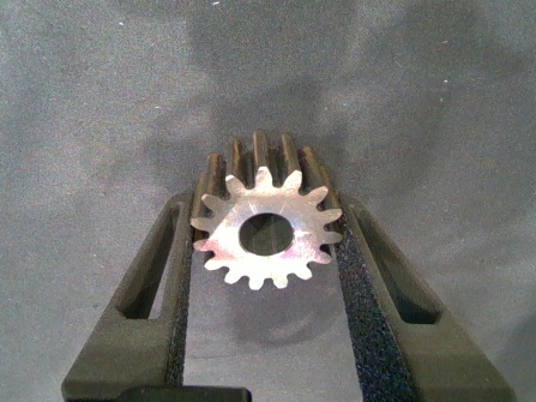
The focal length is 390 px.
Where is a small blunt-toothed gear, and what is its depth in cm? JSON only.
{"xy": [265, 209], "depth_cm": 10.0}
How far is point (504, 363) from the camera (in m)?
0.176
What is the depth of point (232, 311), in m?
0.159
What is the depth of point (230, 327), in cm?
16.4
